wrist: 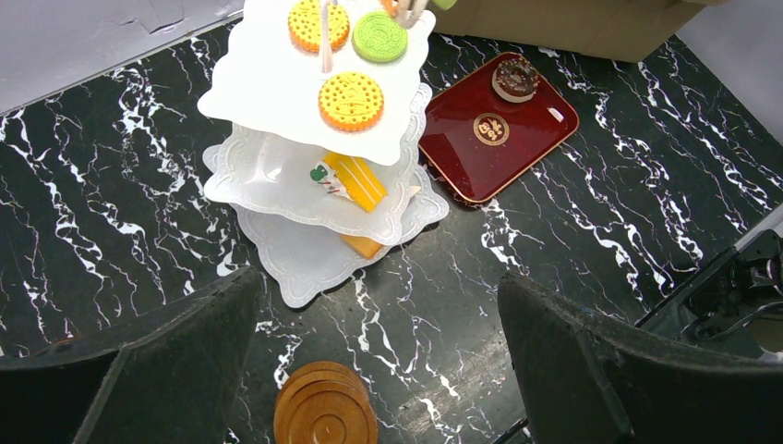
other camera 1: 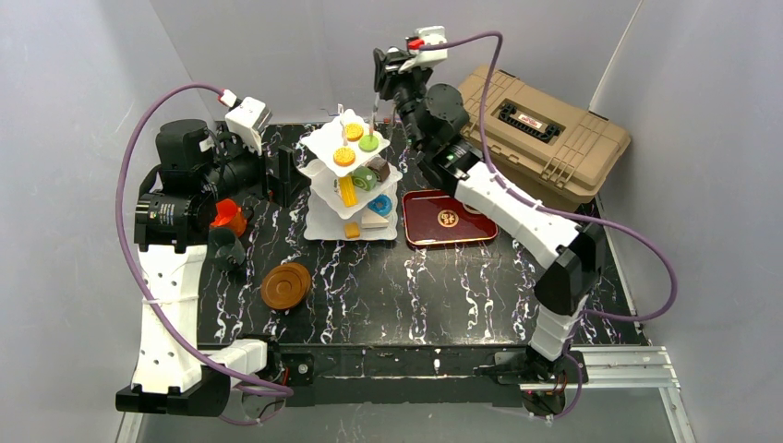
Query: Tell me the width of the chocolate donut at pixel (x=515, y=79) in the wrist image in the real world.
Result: 7.1cm
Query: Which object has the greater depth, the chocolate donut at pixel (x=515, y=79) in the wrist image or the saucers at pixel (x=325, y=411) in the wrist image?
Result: The chocolate donut
